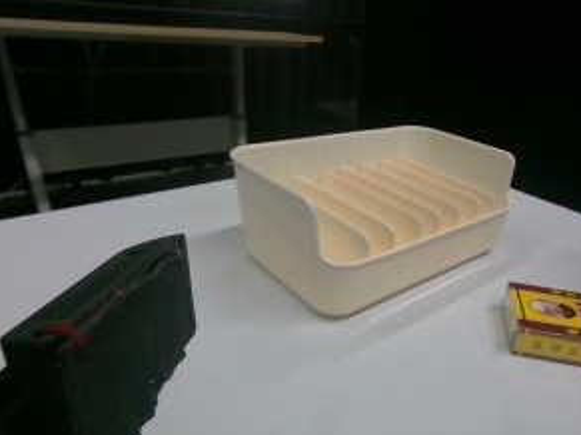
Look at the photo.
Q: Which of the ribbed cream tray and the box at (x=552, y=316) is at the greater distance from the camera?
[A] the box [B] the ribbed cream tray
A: B
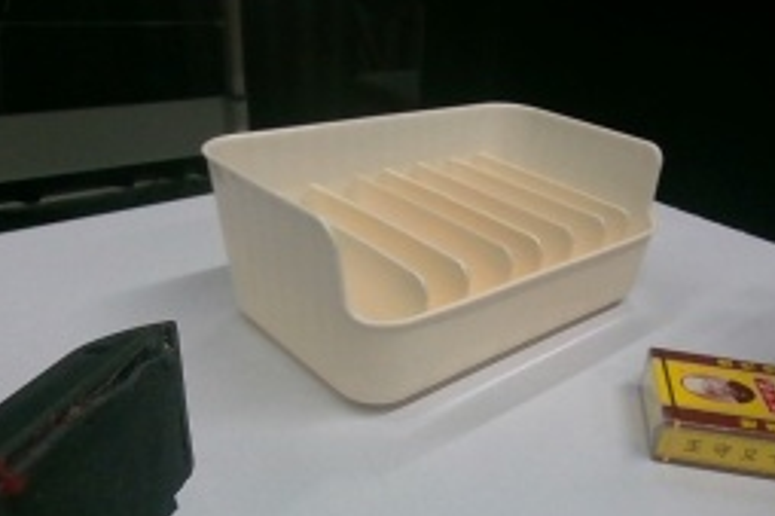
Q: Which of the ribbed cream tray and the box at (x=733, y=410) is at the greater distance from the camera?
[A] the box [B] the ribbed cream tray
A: B
